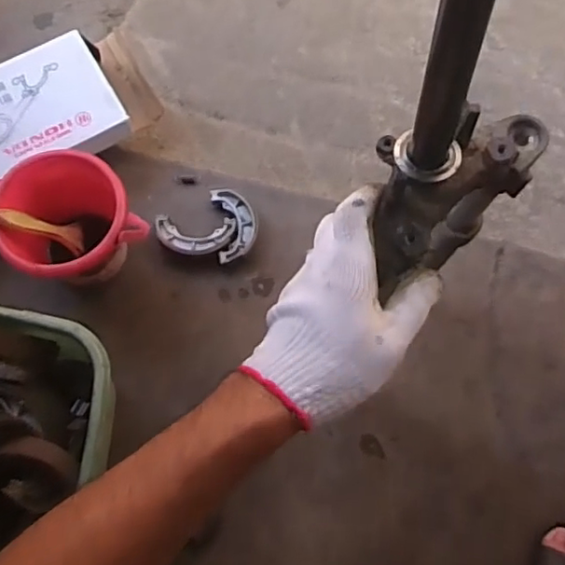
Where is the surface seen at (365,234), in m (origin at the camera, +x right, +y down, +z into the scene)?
(0.051, -0.029, 0.365)

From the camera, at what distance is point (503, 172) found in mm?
406

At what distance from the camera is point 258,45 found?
0.973 meters

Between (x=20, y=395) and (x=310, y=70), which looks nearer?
(x=20, y=395)

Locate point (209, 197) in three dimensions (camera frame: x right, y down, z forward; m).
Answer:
(-0.100, -0.117, 0.816)

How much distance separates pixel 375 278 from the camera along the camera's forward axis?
1.182ft

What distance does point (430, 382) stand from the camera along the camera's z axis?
76.0cm

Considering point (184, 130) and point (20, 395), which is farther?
point (184, 130)

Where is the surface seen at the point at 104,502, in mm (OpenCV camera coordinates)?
(-94, 117, 315)

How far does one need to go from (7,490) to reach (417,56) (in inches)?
33.28

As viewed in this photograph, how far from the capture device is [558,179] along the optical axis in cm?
89.4

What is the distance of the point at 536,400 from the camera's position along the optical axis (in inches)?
30.06

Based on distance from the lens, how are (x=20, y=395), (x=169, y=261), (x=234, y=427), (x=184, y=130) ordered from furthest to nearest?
(x=184, y=130) > (x=169, y=261) > (x=20, y=395) > (x=234, y=427)

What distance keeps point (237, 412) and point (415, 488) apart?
452mm

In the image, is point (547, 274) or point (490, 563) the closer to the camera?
point (490, 563)

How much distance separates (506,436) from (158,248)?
512 millimetres

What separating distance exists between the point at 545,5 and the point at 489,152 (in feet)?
2.875

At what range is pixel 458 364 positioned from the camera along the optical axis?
30.29 inches

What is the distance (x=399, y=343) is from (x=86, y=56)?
63.6cm

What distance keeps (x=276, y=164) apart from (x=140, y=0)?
391 millimetres

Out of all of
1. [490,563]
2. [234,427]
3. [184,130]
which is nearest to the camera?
[234,427]

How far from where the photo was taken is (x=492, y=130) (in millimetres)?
414

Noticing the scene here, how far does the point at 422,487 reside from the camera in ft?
2.334
